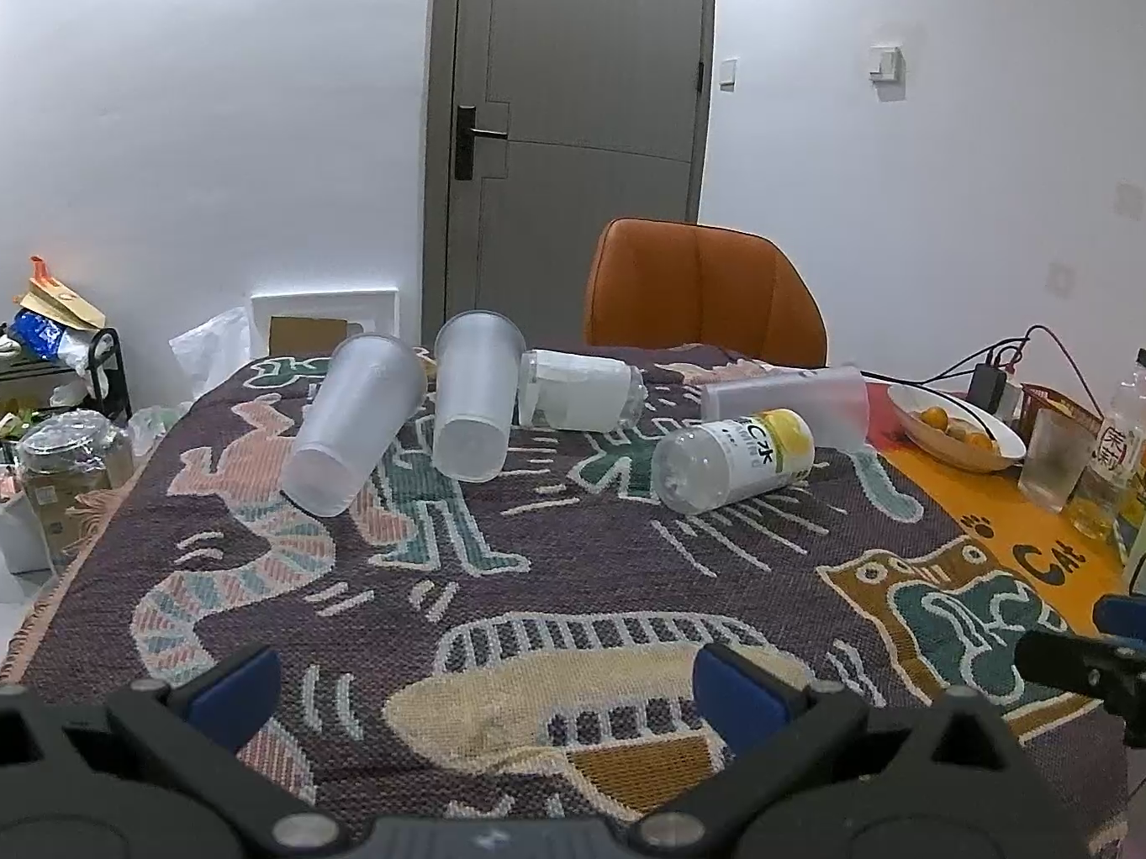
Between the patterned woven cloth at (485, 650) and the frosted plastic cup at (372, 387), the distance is 21.6 cm.
